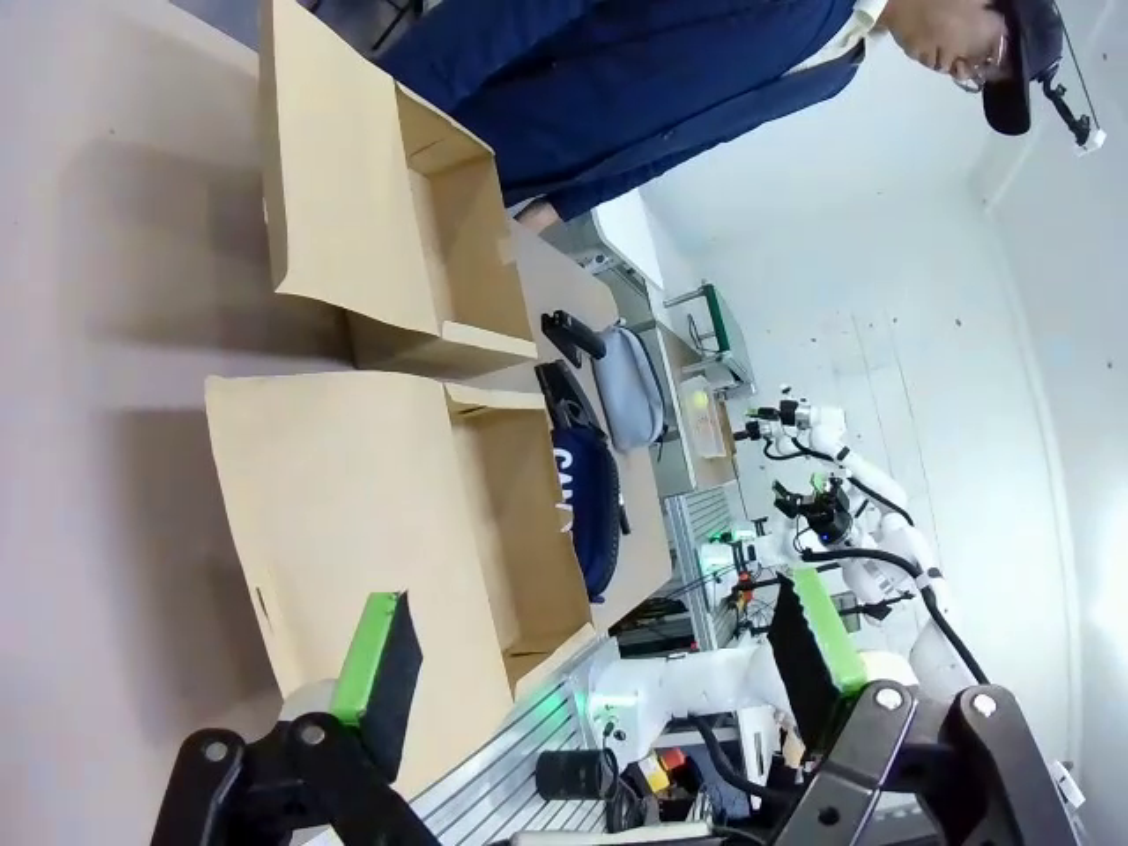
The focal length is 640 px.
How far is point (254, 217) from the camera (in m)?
0.42
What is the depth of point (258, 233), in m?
0.42
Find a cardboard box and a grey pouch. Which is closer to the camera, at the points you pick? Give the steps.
Cardboard box: pixel (365, 483), depth: about 36.1 cm
Grey pouch: pixel (628, 383), depth: about 115.9 cm
Compare the depths: 36.1 < 115.9
Closer to the camera: cardboard box
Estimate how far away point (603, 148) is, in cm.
79.2
